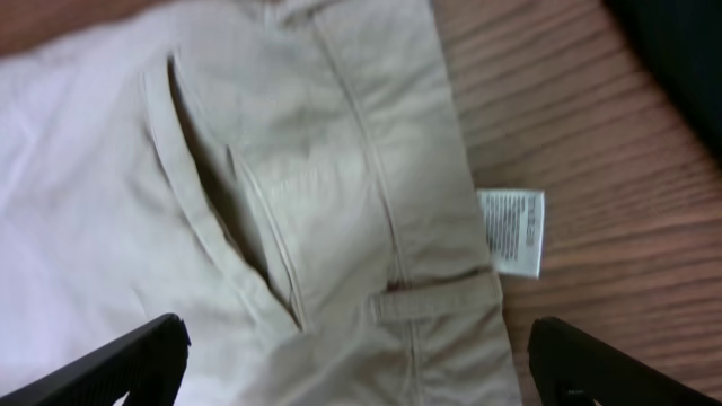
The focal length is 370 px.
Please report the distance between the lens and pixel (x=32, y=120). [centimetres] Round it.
Pixel (x=32, y=120) sits about 23 cm away.
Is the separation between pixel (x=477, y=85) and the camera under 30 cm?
Yes.
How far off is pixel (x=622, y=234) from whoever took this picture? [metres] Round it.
Depth: 0.18 m.
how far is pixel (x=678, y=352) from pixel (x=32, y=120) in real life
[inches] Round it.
Roughly 15 in.
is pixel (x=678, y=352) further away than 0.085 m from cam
Yes.
